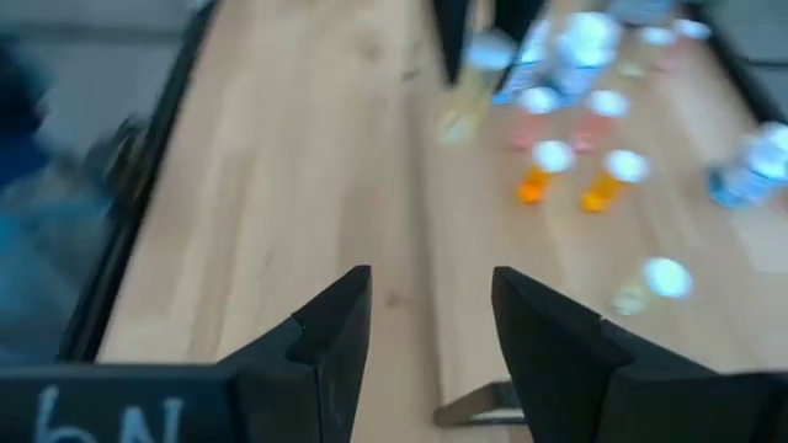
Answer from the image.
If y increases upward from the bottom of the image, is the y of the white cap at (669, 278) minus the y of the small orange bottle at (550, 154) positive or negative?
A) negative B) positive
A) negative
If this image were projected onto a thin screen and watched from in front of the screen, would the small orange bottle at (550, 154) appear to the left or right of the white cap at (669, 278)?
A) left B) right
A) left
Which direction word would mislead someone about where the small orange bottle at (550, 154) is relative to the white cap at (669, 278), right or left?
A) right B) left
A) right
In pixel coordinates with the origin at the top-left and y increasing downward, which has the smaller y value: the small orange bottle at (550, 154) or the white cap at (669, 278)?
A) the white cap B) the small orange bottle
B) the small orange bottle
